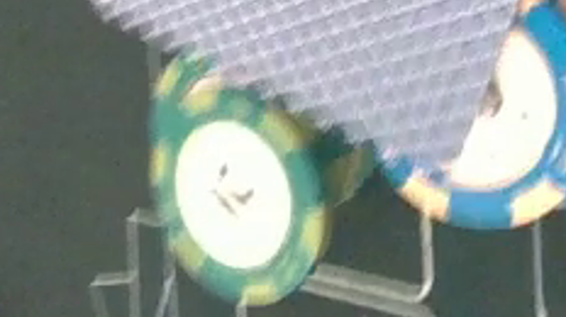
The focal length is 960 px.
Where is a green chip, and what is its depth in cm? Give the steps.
Location: (237, 164)
Edges: (240, 91), (240, 301)
Apparent size = 301 - 91 = 210 px
True size: about 4.0 cm
Depth = focal length * true size / apparent size = 960 * 4.0 / 210 = 18.3 cm
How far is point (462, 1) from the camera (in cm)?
13.9
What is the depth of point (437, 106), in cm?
13.9
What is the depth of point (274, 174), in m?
0.167
